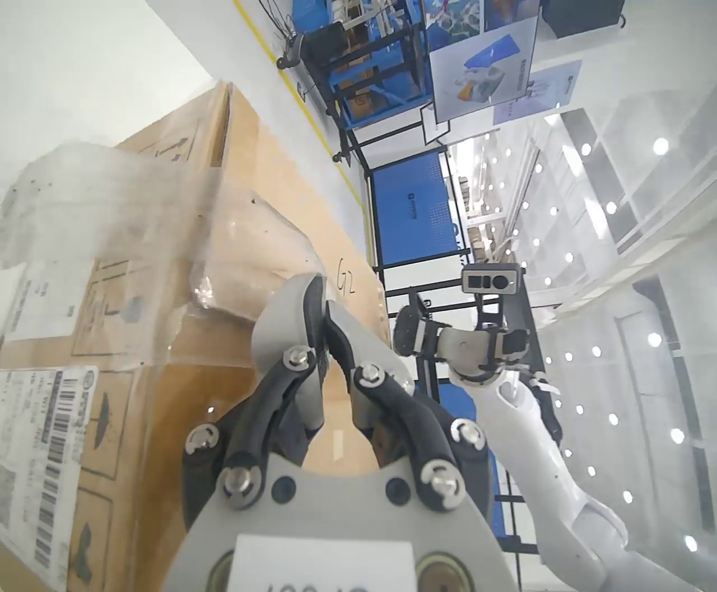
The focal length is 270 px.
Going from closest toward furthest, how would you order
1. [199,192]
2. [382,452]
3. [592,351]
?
[382,452], [199,192], [592,351]

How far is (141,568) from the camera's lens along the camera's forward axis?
0.07 metres

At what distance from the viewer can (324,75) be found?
2.24 m

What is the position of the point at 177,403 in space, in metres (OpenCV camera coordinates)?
(-0.055, 0.034, 0.087)

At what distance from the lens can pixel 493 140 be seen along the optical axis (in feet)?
11.71

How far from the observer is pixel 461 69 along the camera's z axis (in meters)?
2.07

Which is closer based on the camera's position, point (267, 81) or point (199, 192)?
point (199, 192)

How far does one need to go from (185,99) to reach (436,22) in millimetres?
2418

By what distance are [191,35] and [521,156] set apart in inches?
169.53

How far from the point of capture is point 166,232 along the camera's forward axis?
0.10 m

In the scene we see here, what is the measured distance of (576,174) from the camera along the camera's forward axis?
3426mm

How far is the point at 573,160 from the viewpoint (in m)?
3.42

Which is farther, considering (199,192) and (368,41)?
(368,41)

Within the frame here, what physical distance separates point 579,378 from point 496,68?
15.153ft

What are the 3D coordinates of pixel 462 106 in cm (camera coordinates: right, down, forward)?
(110.9, -179.1, 238.3)

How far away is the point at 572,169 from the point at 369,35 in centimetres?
312.4

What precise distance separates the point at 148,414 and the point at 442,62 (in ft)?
9.35

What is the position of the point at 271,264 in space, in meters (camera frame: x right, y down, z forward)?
(-0.035, -0.018, 0.132)

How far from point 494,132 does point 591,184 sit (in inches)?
58.76

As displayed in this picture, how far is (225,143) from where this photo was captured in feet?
0.40

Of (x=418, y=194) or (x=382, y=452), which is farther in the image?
(x=418, y=194)

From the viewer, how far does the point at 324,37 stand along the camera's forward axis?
1.93m

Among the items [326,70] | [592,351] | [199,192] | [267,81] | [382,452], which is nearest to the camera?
[382,452]
